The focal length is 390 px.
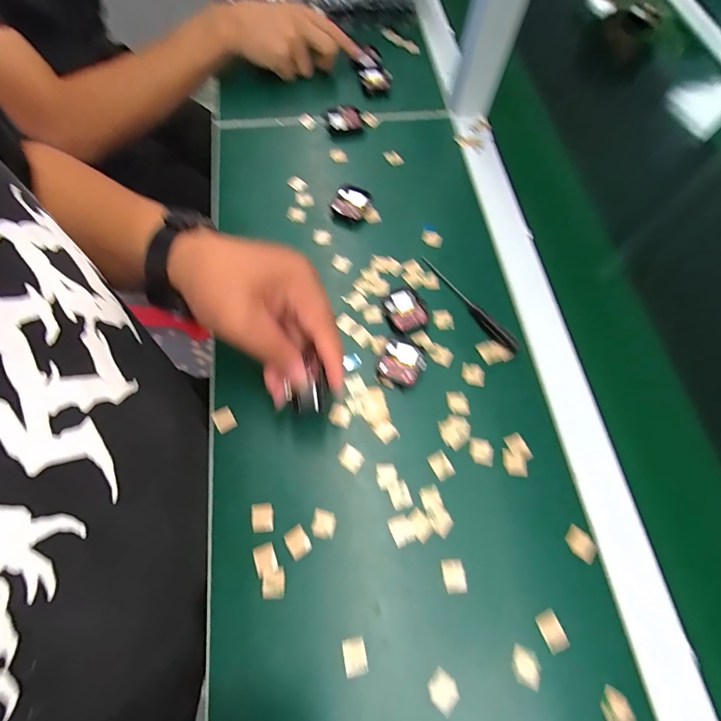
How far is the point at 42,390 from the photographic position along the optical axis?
0.18 meters

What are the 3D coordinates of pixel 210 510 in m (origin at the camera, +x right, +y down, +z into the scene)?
(-0.117, 0.117, 0.302)

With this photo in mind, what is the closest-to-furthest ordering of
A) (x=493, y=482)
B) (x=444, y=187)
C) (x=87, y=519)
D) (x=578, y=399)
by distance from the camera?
1. (x=87, y=519)
2. (x=493, y=482)
3. (x=578, y=399)
4. (x=444, y=187)

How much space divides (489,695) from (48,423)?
320 millimetres

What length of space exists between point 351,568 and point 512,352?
234 mm

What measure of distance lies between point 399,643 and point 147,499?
7.97 inches

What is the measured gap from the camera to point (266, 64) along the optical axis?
49.1 centimetres

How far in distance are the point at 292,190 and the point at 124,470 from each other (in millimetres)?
344

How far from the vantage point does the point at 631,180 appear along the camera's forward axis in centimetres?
109.3

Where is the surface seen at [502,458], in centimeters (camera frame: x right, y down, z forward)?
(12.1, 8.4, 33.0)

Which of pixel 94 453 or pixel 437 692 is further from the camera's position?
pixel 437 692

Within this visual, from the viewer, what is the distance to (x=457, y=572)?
0.957 ft

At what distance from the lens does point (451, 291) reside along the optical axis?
15.46 inches

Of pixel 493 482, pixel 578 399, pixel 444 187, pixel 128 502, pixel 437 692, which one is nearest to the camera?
pixel 128 502

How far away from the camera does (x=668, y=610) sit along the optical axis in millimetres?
284

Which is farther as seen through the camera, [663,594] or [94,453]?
[663,594]

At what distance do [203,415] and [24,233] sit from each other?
0.17m

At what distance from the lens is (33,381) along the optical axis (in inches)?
7.13

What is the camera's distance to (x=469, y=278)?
395mm

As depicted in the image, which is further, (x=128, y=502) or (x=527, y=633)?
(x=527, y=633)

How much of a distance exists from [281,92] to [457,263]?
326 mm

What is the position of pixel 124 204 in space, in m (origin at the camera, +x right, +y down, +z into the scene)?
(-0.179, -0.118, 0.294)

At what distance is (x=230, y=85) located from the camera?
19.58 inches
